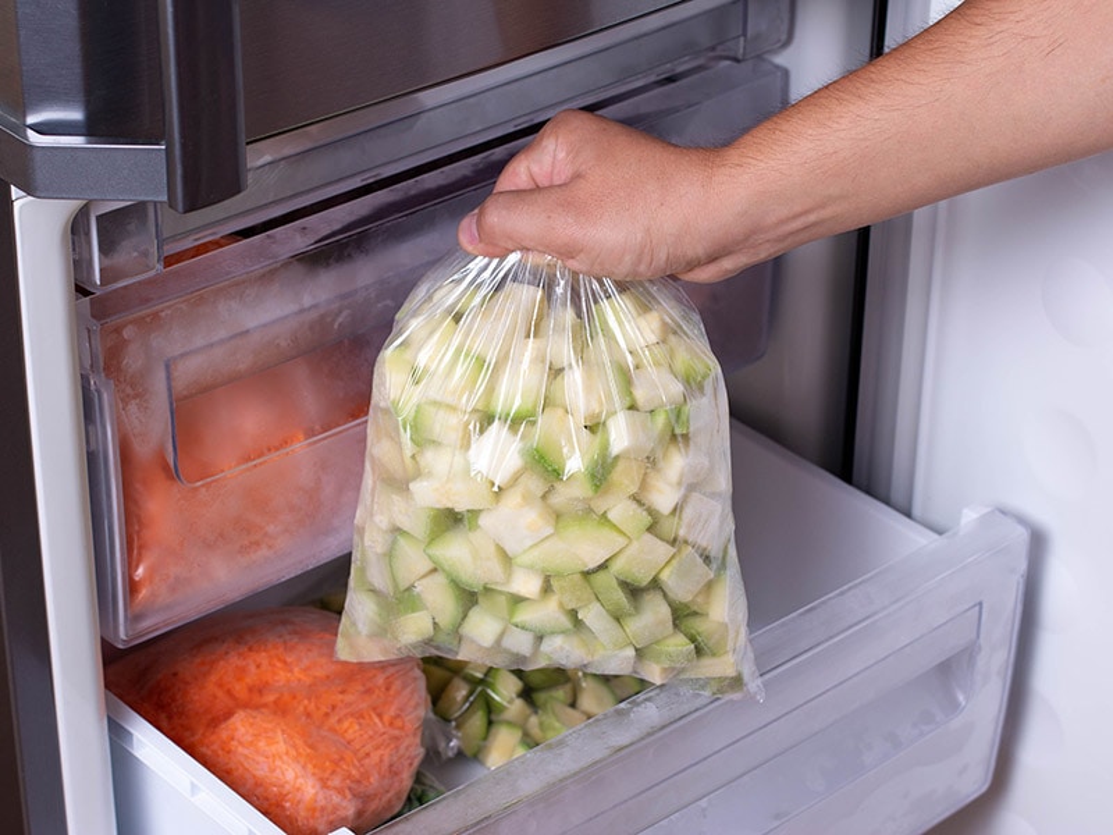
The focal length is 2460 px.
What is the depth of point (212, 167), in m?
0.988
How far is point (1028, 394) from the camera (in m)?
1.392
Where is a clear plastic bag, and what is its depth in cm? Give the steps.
Pixel: (547, 483)
Edge pixels: (459, 253), (618, 671)
Size in pixels = sqrt((618 - 459)^2 + (671 - 253)^2) = 447 px
Physical size: about 21.6 cm
Distance = focal length * physical size / size in pixels = 2460 * 21.6 / 447 = 118.9 cm
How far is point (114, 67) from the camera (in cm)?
98.2
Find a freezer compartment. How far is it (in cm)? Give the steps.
Pixel: (297, 362)
Edge pixels: (91, 490), (775, 67)
Size in pixels = sqrt((775 - 91)^2 + (490 - 67)^2) = 804 px
Physical size: about 39.9 cm
Distance = focal length * physical size / size in pixels = 2460 * 39.9 / 804 = 122.1 cm
